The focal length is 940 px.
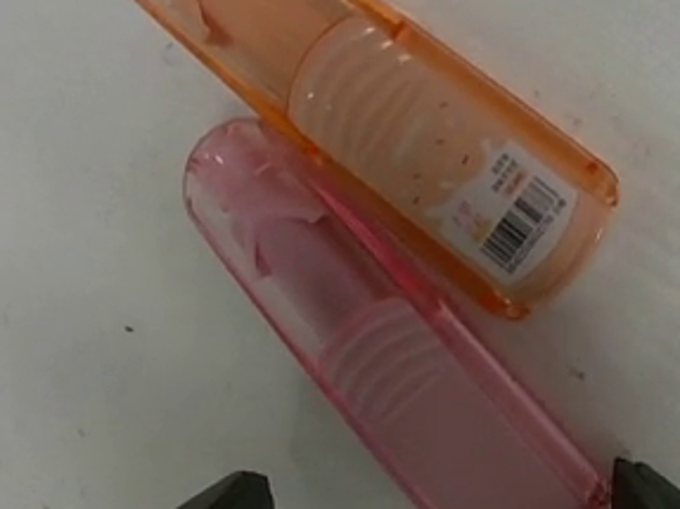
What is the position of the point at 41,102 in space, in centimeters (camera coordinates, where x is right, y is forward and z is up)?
(-4.9, 16.8, 2.5)

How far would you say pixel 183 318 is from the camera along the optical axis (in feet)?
0.542

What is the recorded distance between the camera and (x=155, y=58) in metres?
0.160

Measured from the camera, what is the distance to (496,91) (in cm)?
13.1

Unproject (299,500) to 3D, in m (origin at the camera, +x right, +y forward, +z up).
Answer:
(-0.007, 0.163, -0.043)

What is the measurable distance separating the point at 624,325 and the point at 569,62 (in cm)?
4.0

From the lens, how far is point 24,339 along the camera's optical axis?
0.582 feet

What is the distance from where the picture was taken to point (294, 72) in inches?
5.54

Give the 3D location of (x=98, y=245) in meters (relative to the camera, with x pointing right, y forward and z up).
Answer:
(-0.041, 0.169, 0.001)

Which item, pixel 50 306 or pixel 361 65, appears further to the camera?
pixel 50 306

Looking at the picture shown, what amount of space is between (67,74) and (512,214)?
8.1 centimetres

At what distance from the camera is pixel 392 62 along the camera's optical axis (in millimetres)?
135

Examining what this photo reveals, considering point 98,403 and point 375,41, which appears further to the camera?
point 98,403

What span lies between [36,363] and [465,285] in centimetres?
8.5

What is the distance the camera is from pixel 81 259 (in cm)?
17.0

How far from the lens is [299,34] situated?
0.461ft

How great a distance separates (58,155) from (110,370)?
0.124 ft

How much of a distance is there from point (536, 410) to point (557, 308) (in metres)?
0.016

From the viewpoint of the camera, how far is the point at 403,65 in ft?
0.440

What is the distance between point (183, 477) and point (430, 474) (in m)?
0.052

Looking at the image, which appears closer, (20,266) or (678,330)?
(678,330)
